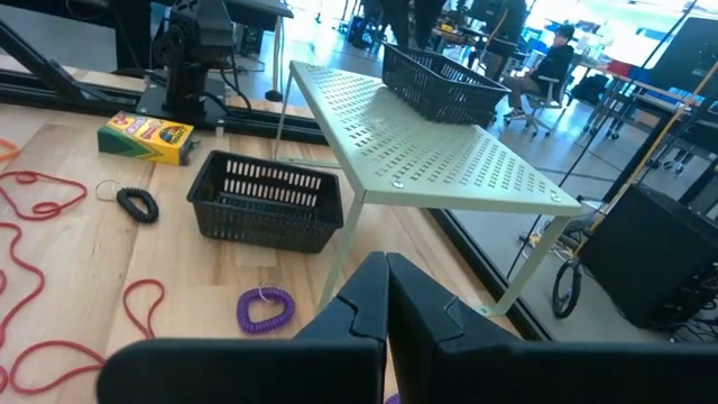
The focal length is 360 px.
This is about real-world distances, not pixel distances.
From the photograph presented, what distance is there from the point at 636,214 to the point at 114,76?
242.0 centimetres

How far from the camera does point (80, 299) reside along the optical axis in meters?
0.285

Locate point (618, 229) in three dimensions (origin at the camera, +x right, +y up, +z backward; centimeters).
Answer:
(152.0, -13.8, -207.8)

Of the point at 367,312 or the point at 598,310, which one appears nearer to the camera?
the point at 367,312

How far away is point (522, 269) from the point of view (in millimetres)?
395

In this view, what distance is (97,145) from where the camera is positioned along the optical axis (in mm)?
465

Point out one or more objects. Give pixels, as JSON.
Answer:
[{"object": "black mesh tray", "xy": [436, 77]}]

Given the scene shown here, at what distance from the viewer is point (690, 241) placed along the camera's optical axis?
1.727 metres

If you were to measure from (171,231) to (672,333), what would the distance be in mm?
2549

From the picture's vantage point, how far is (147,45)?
0.921 meters

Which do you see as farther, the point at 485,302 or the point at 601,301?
the point at 601,301

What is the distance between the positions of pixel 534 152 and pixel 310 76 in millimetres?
4163

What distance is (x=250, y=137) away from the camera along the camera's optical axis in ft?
1.987

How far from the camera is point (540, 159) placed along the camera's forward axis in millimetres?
3864

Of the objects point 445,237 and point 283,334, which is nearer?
point 283,334

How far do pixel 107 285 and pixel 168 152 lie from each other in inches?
8.53

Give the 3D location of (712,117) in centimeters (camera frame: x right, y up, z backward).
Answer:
(220.8, 54.5, -222.6)

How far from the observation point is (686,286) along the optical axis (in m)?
1.781
